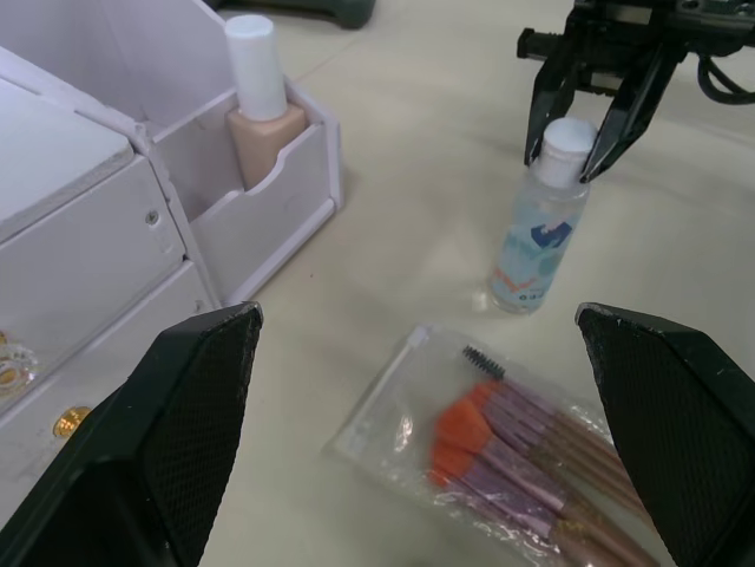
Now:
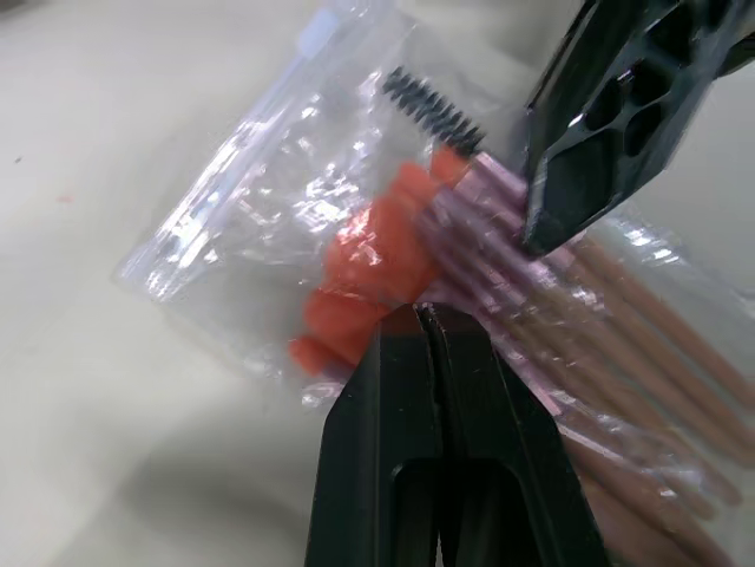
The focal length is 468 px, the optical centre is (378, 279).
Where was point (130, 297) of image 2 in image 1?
[339, 456]
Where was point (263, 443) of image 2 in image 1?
[421, 526]
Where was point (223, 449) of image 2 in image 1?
[402, 531]
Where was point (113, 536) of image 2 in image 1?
out of view
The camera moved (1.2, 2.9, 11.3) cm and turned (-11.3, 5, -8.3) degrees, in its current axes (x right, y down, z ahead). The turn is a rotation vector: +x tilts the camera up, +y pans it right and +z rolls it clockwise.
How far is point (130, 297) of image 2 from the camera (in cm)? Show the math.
Same point in image 1: (339, 456)
Lens distortion: small
Without the rotation = (339, 456) rotated by (11.3, -5, 8.3) degrees = (283, 348)
Parallax in x = 283 − 130 = 153 px
Pixels from centre = 283 − 378 = -95 px
Depth = (focal length × move right − pixels from centre × move ahead) / parallax = (468 × 1.2 − (-95) × 11.3) / 153 = (561.6 − (-1073.5)) / 153 = 1635.1 / 153 = 10.7 cm
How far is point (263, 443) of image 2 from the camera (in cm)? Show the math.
Same point in image 1: (421, 526)
Lens distortion: small
Without the rotation = (421, 526) rotated by (11.3, -5, 8.3) degrees = (351, 418)
Parallax in x = 351 − 263 = 88 px
Pixels from centre = 351 − 378 = -27 px
Depth = (focal length × move right − pixels from centre × move ahead) / parallax = (468 × 1.2 − (-27) × 11.3) / 88 = (561.6 − (-305.1)) / 88 = 866.7 / 88 = 9.8 cm
